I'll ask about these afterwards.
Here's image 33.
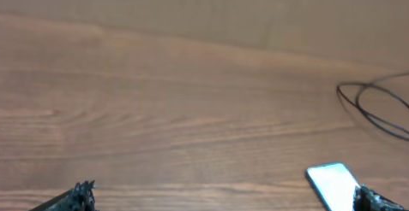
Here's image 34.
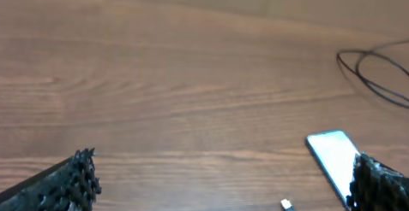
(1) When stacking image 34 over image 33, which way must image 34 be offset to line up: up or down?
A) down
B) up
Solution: A
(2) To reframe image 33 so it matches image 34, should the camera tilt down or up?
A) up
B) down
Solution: B
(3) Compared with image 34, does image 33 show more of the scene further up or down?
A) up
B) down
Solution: A
